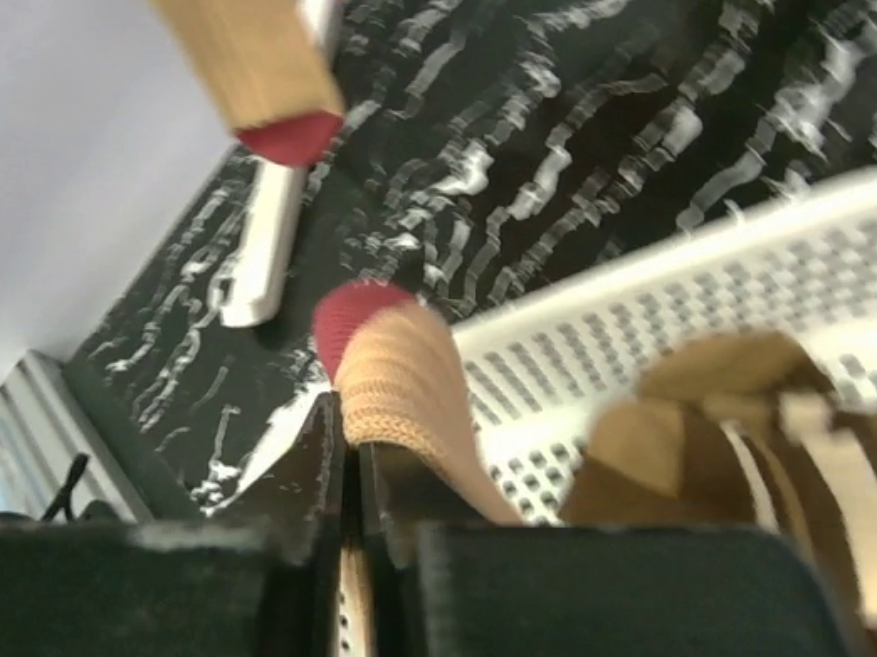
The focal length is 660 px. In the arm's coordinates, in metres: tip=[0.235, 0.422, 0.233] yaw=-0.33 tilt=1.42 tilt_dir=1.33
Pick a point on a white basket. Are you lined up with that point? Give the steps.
White basket: pixel (803, 268)
Spot straight below the gripper: (593, 564)
Offset right in the image ~ 0.115 m
Offset up in the image ~ 0.091 m
Image right, in the arm's axes = (cos(yaw), sin(yaw)) = (cos(-0.33), sin(-0.33)) = (0.946, -0.324)
Image up, in the arm's axes = (-sin(yaw), cos(yaw)) = (0.324, 0.946)
Move = offset right * image right + offset up * image up = 0.115 * (0.946, -0.324) + 0.091 * (0.324, 0.946) = (0.138, 0.049) m
New position = tip + move = (0.235, 0.422) + (0.138, 0.049) = (0.373, 0.471) m
Distance to move = sqrt(0.138**2 + 0.049**2) = 0.146 m
Lined up (within 0.02 m)? 0.146 >= 0.02, so no
